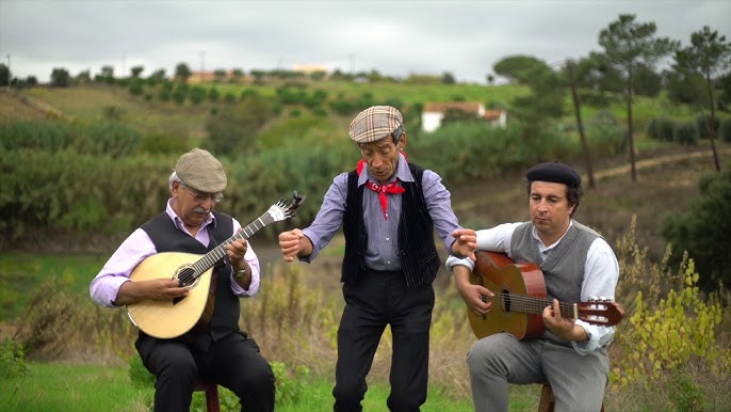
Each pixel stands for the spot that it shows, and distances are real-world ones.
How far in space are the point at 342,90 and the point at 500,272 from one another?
194 feet

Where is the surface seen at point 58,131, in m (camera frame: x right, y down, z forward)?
(-9.08, -2.19, 27.16)

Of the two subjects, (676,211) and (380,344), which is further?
(676,211)

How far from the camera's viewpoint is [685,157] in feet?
71.1

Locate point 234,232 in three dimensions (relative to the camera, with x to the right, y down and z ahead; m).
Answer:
(-0.82, 0.16, 5.76)

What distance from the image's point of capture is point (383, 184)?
220 inches

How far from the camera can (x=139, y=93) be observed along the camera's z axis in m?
38.0

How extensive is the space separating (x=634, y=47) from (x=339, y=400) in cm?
1723

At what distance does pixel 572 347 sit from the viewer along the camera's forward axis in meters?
5.10

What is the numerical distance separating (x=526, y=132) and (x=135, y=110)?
15458 millimetres

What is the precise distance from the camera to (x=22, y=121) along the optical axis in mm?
21016

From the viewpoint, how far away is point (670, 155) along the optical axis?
2231 cm

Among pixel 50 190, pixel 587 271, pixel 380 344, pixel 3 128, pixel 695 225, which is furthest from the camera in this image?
pixel 50 190

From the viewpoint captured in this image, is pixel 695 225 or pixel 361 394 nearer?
pixel 361 394

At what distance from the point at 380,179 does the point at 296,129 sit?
128 ft

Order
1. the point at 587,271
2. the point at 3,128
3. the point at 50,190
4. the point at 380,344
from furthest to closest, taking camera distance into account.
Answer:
the point at 50,190
the point at 3,128
the point at 380,344
the point at 587,271

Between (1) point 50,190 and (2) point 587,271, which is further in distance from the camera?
(1) point 50,190

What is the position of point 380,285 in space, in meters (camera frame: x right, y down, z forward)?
(0.09, 0.48, 5.54)

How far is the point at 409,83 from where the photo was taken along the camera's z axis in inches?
2849

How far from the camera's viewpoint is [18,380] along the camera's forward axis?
303 inches

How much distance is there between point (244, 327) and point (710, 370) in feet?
18.7

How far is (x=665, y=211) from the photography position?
1995 cm

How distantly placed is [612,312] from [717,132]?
50.3ft
